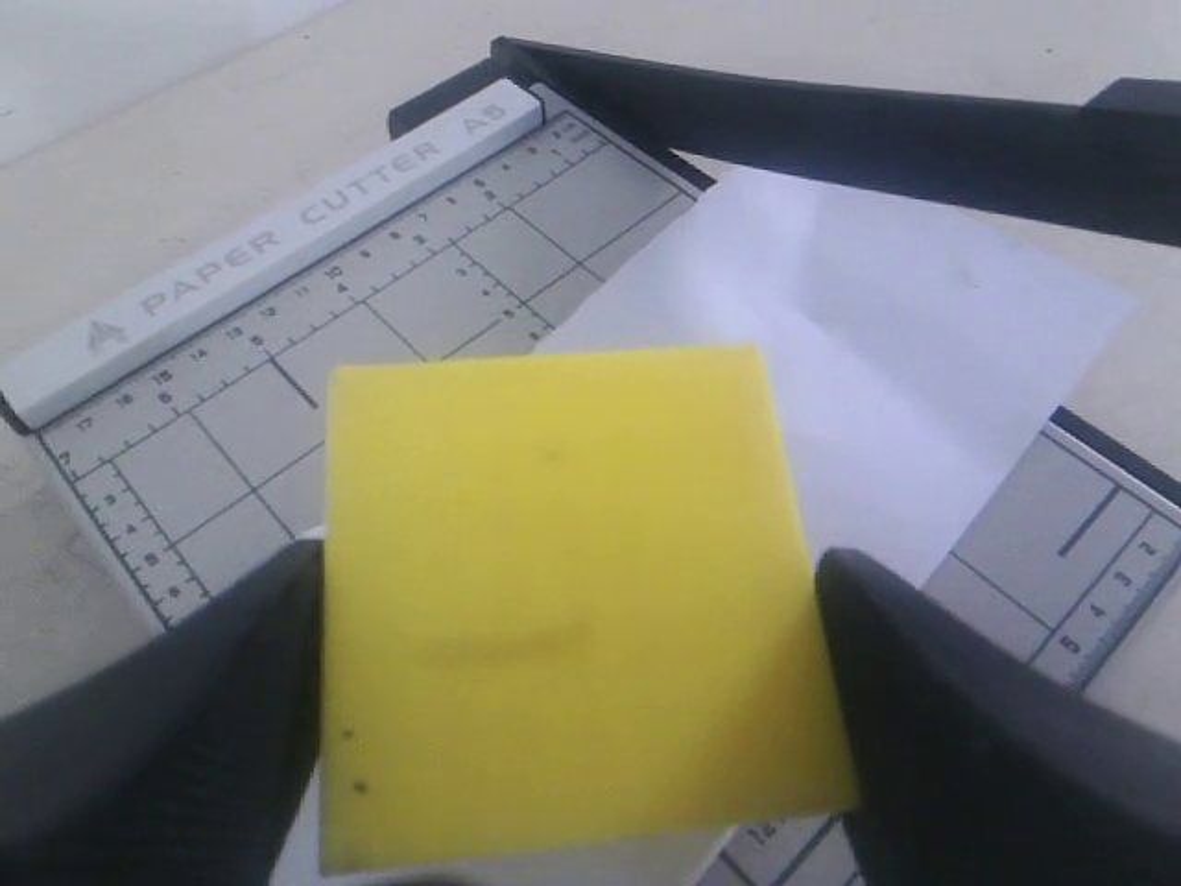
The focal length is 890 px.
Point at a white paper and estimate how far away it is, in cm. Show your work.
Pixel: (925, 340)
Edges: (687, 214), (1016, 461)
Size in pixels = sqrt((1016 - 687)^2 + (461 - 214)^2) = 411 px
True size: about 10.1 cm
Depth = focal length * true size / size in pixels = 890 * 10.1 / 411 = 21.9 cm
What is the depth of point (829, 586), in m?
0.11
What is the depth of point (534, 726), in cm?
9.9
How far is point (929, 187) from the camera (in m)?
0.20
